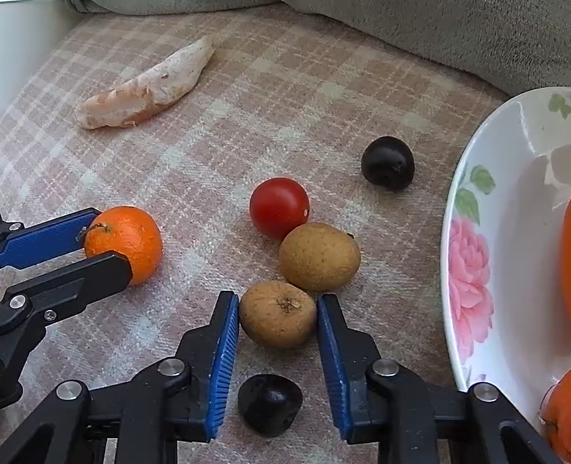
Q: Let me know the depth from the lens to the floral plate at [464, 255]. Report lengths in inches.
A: 4.0 in.
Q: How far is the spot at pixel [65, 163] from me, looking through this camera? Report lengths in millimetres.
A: 194 mm.
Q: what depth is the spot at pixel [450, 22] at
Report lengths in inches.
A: 5.4 in.
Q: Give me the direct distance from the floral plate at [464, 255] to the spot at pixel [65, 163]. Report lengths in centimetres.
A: 23.5 cm.
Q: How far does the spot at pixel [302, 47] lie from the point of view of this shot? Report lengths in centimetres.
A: 18.8 cm.
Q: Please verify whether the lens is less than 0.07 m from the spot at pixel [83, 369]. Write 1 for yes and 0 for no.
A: 0
